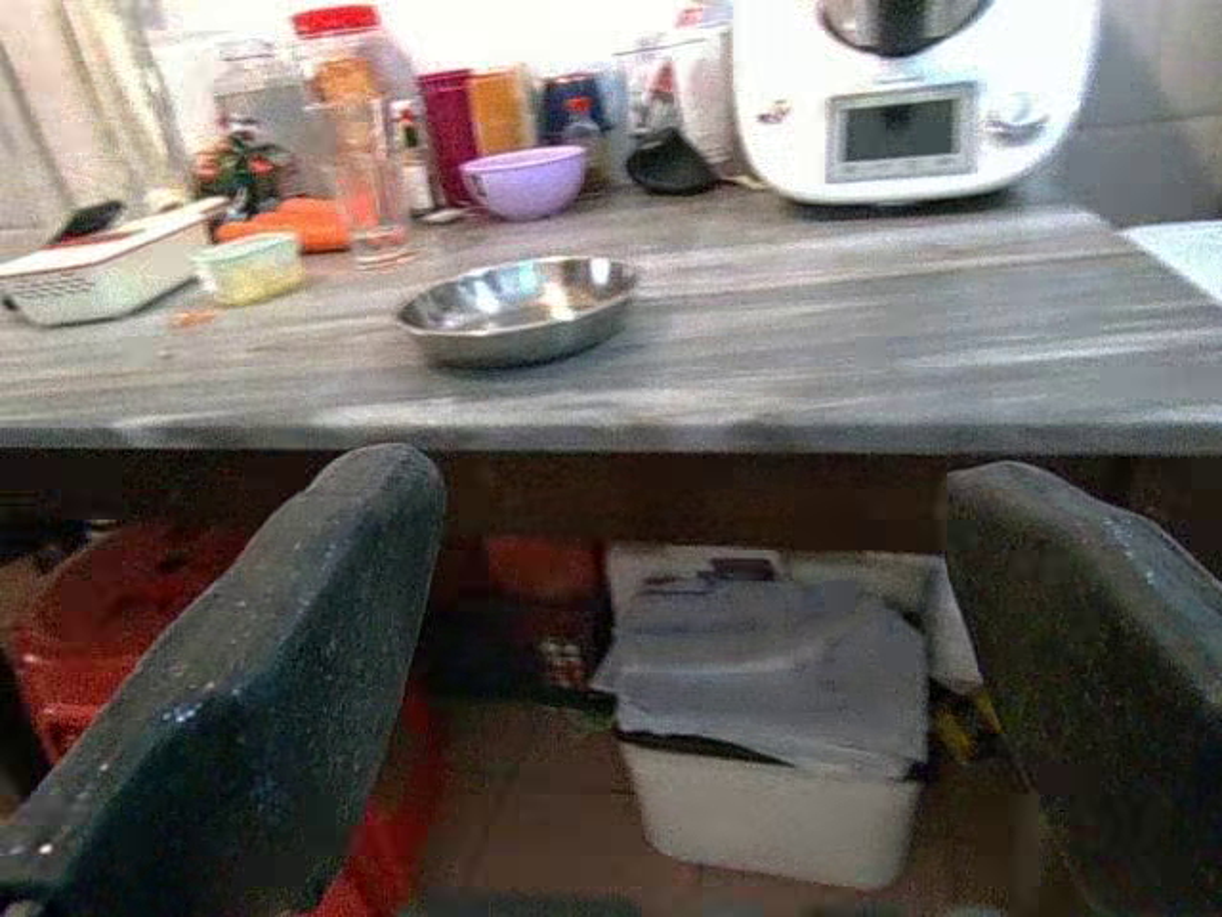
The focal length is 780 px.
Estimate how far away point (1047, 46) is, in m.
0.616
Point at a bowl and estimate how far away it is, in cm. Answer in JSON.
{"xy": [514, 308], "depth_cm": 51.4}
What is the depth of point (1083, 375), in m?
0.348
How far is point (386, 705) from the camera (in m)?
0.083
